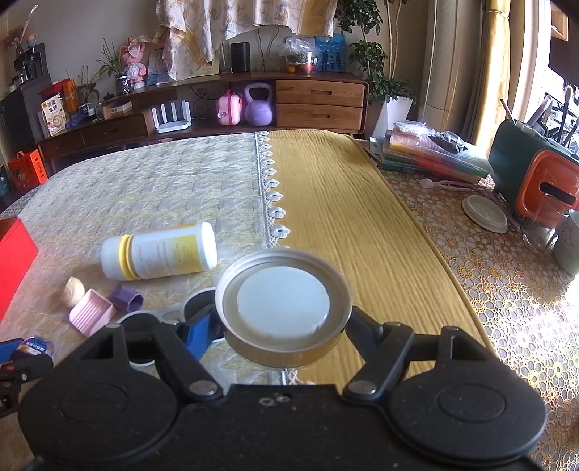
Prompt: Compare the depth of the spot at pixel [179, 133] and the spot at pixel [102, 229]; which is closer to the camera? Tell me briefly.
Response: That would be the spot at pixel [102, 229].

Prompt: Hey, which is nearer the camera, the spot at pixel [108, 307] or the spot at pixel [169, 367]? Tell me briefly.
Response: I'd say the spot at pixel [169, 367].

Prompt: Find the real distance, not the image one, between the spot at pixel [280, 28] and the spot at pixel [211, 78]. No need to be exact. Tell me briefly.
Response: Around 56 cm.

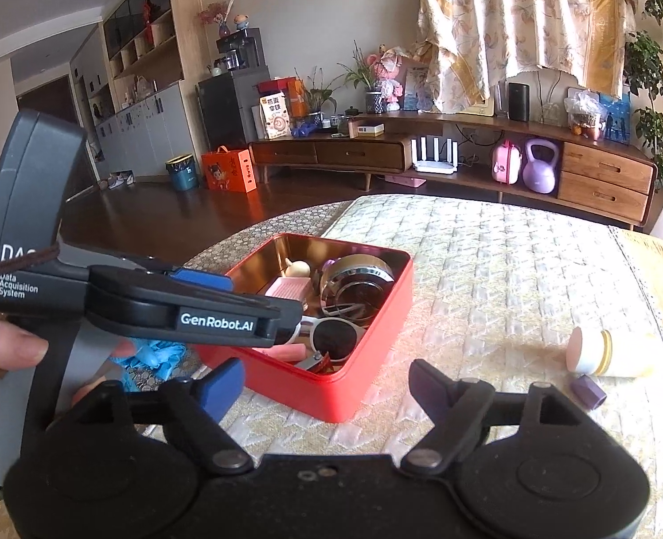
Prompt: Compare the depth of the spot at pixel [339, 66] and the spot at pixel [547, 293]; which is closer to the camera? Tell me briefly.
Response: That would be the spot at pixel [547, 293].

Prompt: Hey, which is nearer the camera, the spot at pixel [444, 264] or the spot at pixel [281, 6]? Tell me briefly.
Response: I'd say the spot at pixel [444, 264].

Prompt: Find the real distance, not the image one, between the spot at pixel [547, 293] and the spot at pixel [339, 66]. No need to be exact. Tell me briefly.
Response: Around 207 cm.

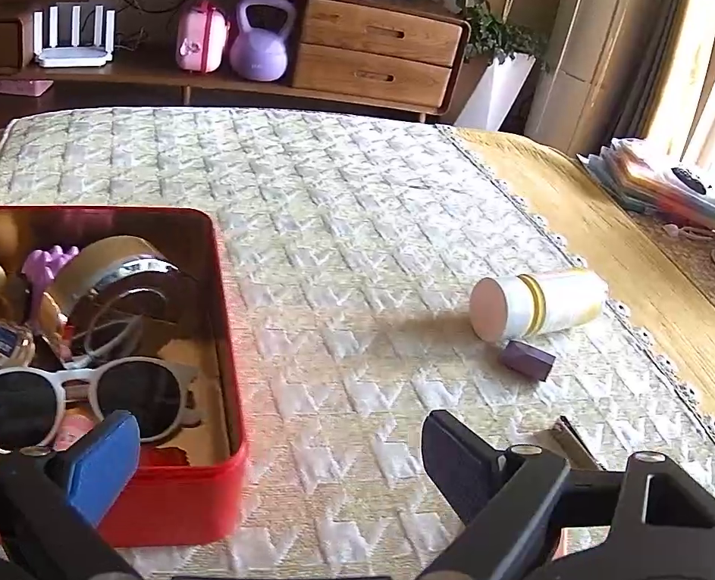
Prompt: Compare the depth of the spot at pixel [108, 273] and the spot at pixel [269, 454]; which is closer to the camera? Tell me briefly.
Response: That would be the spot at pixel [108, 273].

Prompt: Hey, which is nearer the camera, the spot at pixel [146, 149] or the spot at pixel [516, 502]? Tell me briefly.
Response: I'd say the spot at pixel [516, 502].

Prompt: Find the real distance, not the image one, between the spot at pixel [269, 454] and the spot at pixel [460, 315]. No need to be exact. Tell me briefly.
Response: Around 19 cm.

